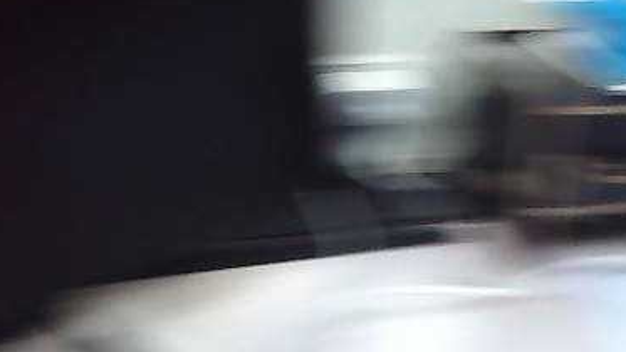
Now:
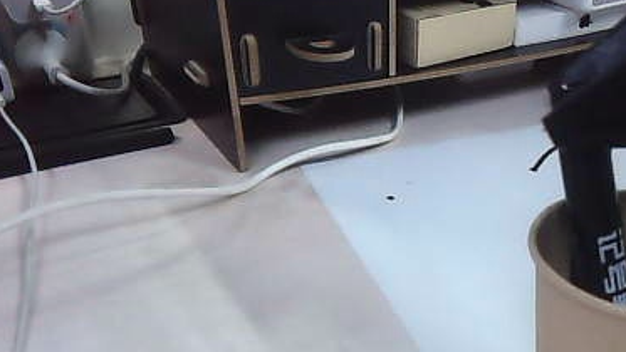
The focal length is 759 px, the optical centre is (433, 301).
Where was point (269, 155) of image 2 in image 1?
[557, 260]
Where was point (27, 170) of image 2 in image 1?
[340, 251]
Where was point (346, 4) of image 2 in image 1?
out of view
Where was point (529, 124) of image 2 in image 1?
out of view
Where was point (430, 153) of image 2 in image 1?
out of view
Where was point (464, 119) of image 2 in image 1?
out of view
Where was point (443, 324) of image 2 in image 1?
out of view
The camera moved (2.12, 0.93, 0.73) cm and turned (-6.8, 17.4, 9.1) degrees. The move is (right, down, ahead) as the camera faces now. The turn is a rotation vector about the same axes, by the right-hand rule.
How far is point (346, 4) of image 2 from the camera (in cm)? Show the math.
In image 1: out of view, so can't triangulate
Estimated depth ~ 45.3 cm
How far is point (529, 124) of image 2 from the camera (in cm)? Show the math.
In image 1: out of view, so can't triangulate
Estimated depth ~ 54.5 cm
